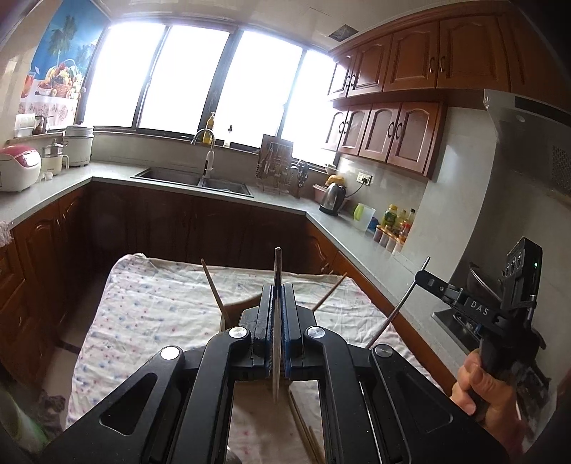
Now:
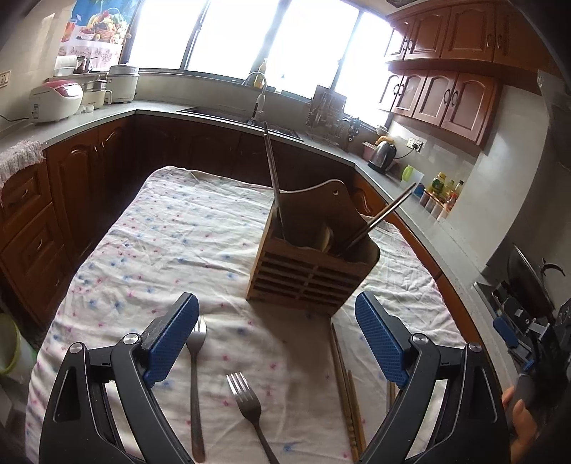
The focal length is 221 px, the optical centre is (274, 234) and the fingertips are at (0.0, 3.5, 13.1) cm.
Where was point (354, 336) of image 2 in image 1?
[311, 397]
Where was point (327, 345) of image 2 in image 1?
[287, 410]
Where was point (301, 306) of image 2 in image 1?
[260, 383]
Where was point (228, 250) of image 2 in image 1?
[193, 342]
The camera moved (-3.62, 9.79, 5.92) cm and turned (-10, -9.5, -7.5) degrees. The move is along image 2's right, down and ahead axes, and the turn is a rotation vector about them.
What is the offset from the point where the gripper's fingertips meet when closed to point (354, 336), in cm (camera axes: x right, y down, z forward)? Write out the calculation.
Same point in image 1: (311, 397)
Lens distortion: too large to triangulate
Depth by eye ~ 30.6 cm
Right of the camera ~ 12.6 cm
Down from the camera ~ 16.1 cm
Offset = (right, down, depth) - fingertips = (12.6, 16.1, 30.6) - (0.0, 3.5, 13.1) = (12.6, 12.6, 17.5) cm
Between the fingers? no
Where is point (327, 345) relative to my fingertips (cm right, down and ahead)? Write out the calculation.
Same point in image 1: (287, 410)
Lens distortion: too large to triangulate
Depth by eye ~ 28.1 cm
Right of the camera ~ 7.5 cm
Down from the camera ~ 15.9 cm
Offset = (right, down, depth) - fingertips = (7.5, 15.9, 28.1) - (0.0, 3.5, 13.1) = (7.5, 12.4, 15.0) cm
Between the fingers? no
